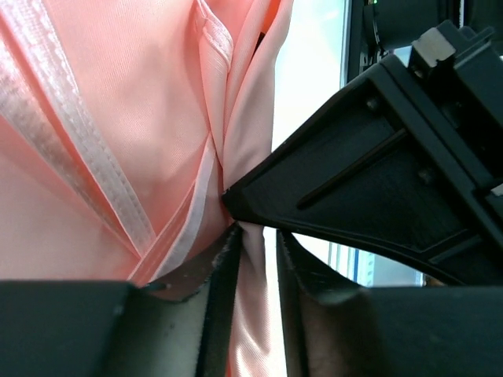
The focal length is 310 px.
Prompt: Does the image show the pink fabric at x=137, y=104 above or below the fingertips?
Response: In the image, the pink fabric at x=137, y=104 is above the fingertips.

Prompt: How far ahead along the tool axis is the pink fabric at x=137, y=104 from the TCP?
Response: About 1.0 centimeters.

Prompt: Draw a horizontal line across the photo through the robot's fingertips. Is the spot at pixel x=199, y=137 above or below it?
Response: The spot at pixel x=199, y=137 appears above the robot's fingertips in the photo.

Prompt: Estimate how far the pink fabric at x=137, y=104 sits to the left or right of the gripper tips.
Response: Roughly 3.9 centimeters left.

